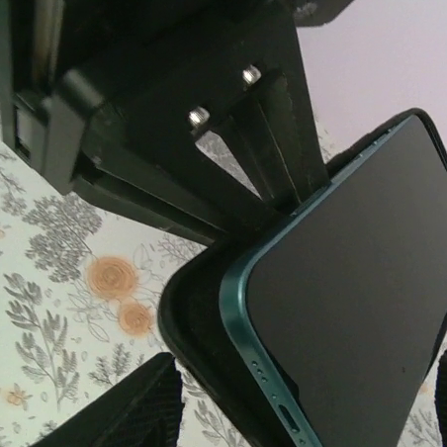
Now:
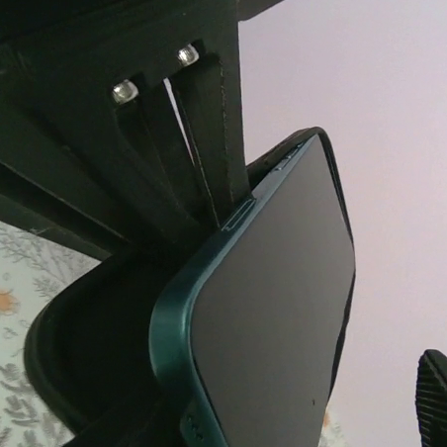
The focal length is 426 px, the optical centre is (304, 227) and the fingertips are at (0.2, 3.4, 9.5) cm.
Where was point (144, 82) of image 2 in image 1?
[214, 105]
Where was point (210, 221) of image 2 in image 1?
[290, 210]
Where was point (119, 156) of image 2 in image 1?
[203, 169]
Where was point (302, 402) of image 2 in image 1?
[387, 369]
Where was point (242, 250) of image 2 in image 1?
[306, 230]
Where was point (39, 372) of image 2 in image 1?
[164, 332]
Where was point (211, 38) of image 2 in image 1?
[271, 55]
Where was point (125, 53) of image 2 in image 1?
[195, 86]
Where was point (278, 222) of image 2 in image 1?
[360, 203]
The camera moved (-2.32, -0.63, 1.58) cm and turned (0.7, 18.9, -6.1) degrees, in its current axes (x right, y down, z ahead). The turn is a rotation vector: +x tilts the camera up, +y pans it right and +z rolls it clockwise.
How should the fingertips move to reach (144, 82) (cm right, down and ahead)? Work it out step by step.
Match in image 1: (214, 105)
Lens distortion: small
Corrected for the turn = (214, 105) rotated by (-0.7, -18.9, 6.1) degrees = (67, 77)
Parallax in x = 67 - 144 = -77 px
Pixels from centre = 67 - 304 = -237 px
Depth = (focal length · move right - pixels from centre · move ahead) / parallax = (426 · (-2.32) - (-237) · 1.58) / (-77) = (-988.32 - (-374.46)) / (-77) = -613.86 / (-77) = 8.0 cm
Right of the camera = (x - centre x) · depth / focal length = (144 - 304) · 8.0 / 426 = -3.0 cm
Down from the camera = (y - centre y) · depth / focal length = (82 - 227) · 8.0 / 426 = -2.7 cm
Offset = (right, down, depth) - fingertips = (-3.0, -2.7, 8.0) - (0.2, 3.4, 9.5) = (-3.2, -6.1, -1.5) cm
Between the fingers? no
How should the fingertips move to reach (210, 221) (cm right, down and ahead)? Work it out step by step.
Match in image 1: (290, 210)
Lens distortion: small
Corrected for the turn = (290, 210) rotated by (-0.7, -18.9, 6.1) degrees = (144, 205)
Parallax in x = 144 - 210 = -66 px
Pixels from centre = 144 - 304 = -160 px
Depth = (focal length · move right - pixels from centre · move ahead) / parallax = (426 · (-2.32) - (-160) · 1.58) / (-66) = (-988.32 - (-252.8)) / (-66) = -735.52 / (-66) = 11.1 cm
Right of the camera = (x - centre x) · depth / focal length = (210 - 304) · 11.1 / 426 = -2.4 cm
Down from the camera = (y - centre y) · depth / focal length = (221 - 227) · 11.1 / 426 = -0.2 cm
Offset = (right, down, depth) - fingertips = (-2.4, -0.2, 11.1) - (0.2, 3.4, 9.5) = (-2.6, -3.6, 1.6) cm
Between the fingers? no
